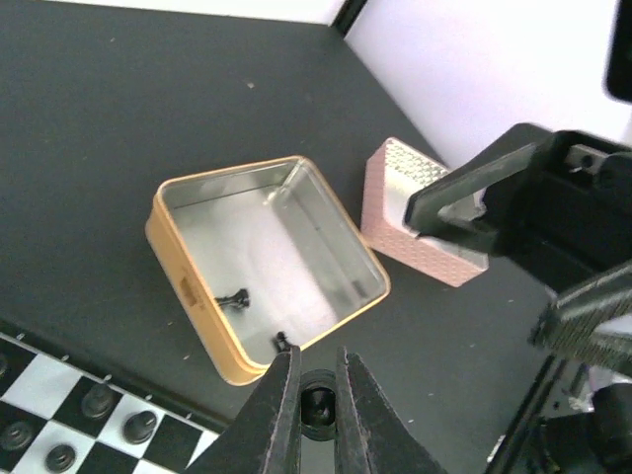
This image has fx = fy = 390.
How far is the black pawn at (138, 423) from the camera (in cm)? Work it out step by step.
Physical size ≈ 1.9 cm
Edges: (134, 414), (146, 439)
Size in the image = √((146 - 134)² + (439 - 414)²) = 28 px
Distance from the camera = focal length × physical size / size in the image = 390 × 1.9 / 28 = 26.5 cm
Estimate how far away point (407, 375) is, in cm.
42.2
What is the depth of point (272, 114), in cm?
54.1
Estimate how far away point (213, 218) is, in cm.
40.0
